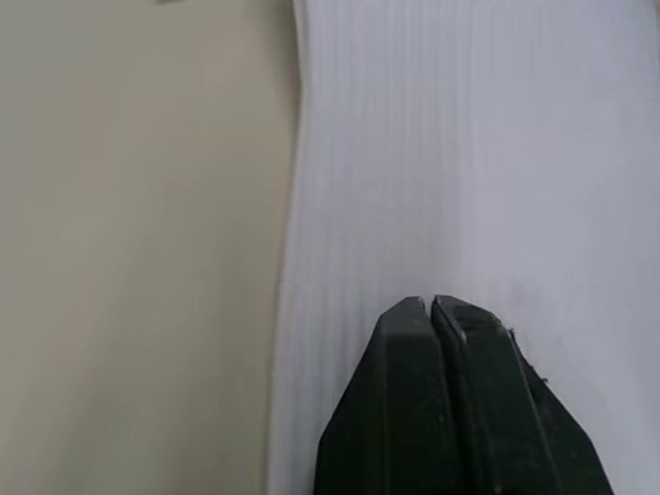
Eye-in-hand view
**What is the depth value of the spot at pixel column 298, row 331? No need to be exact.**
10 centimetres.

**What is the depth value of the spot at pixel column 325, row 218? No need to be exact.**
11 centimetres.

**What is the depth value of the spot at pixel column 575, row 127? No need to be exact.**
12 centimetres.

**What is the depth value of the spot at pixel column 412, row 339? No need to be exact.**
7 centimetres.

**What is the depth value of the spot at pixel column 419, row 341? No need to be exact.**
7 centimetres.

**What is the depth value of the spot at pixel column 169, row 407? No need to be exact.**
10 centimetres.

